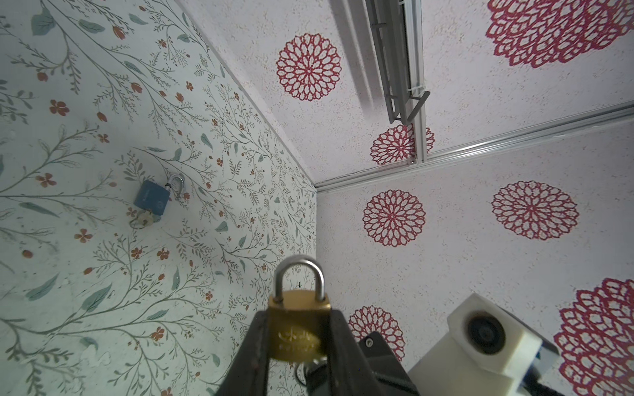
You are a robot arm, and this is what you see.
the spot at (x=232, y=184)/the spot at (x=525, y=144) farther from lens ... The spot at (x=525, y=144).
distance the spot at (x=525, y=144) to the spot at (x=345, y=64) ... 60.1 centimetres.
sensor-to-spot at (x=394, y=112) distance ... 57.3 centimetres.
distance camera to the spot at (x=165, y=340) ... 30.1 centimetres.
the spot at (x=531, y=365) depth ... 12.2 centimetres.
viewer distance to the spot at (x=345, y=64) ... 56.8 centimetres.
